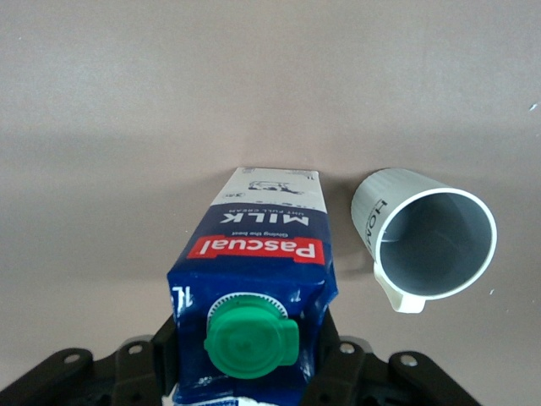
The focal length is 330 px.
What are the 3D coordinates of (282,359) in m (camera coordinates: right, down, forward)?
(0.003, 0.054, 0.116)

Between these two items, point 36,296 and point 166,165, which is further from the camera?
point 36,296

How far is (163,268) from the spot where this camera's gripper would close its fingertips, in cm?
20.0

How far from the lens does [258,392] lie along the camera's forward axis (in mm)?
123

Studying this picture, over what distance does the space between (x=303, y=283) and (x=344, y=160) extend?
0.679 feet

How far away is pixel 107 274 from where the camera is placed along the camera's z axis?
33.9 centimetres

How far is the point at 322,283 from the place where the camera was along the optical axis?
11.7 centimetres

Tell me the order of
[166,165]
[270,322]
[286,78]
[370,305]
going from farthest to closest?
1. [370,305]
2. [166,165]
3. [286,78]
4. [270,322]

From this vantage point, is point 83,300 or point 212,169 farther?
point 83,300

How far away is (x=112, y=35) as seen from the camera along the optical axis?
10.85 inches

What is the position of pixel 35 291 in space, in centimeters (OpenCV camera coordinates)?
(-25.4, 9.1, 34.7)

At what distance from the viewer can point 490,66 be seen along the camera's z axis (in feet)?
0.908

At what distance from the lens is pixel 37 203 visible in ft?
1.046

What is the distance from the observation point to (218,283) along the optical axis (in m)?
0.117

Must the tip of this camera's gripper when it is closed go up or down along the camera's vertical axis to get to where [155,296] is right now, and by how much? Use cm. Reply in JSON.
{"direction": "down", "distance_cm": 3.3}

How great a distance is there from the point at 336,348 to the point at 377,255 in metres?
0.118

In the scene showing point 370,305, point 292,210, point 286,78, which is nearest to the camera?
point 292,210

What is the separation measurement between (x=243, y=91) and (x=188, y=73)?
5.1 cm

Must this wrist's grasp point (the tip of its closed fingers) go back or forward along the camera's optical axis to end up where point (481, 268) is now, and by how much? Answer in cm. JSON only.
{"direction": "forward", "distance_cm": 5.8}

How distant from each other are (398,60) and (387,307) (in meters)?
0.241

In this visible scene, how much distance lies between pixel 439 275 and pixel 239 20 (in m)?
0.259

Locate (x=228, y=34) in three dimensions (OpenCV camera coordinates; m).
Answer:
(-0.037, -0.145, 0.274)

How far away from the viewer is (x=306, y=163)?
303 mm

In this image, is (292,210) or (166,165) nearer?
(292,210)

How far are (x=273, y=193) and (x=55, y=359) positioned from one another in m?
0.145

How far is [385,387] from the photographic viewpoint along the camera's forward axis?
103 mm

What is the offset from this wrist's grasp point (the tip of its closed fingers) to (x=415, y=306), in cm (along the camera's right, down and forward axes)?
(11.9, 1.4, 8.4)
